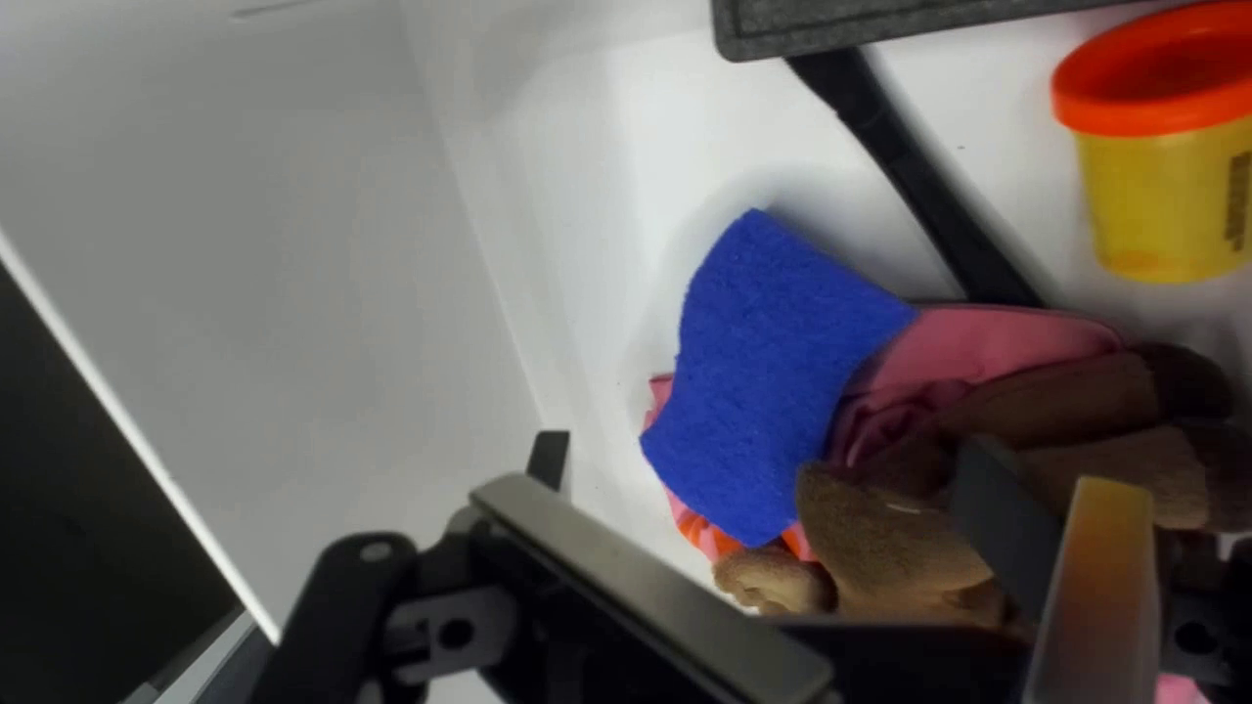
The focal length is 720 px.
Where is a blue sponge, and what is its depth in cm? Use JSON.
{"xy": [788, 319], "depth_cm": 24.5}
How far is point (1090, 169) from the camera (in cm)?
18.5
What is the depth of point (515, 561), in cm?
10.4
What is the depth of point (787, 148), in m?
0.244
